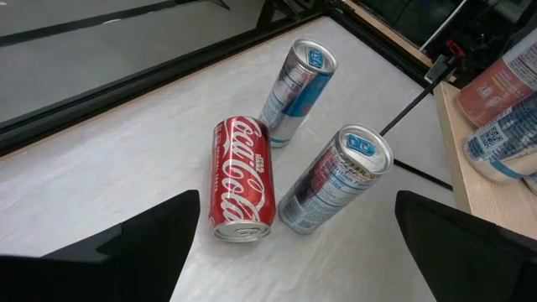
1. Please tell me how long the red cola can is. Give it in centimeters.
12.7
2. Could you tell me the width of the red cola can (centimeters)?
5.7
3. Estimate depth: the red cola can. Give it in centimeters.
24.6
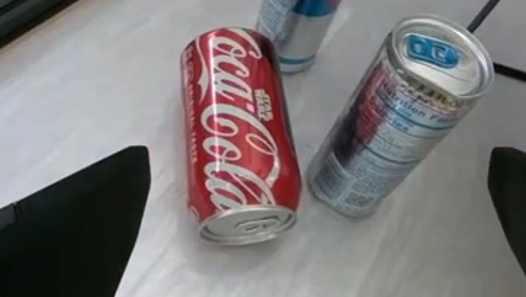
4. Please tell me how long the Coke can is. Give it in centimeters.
12.7
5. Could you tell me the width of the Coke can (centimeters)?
5.7
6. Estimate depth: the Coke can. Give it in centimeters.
25.0
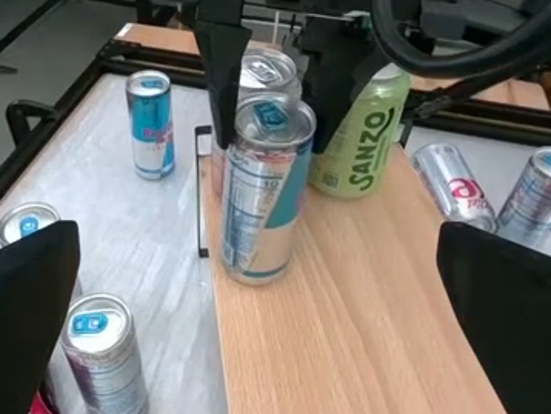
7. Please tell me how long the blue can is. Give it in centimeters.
14.0
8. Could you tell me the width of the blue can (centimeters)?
4.8
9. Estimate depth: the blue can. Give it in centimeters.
58.9
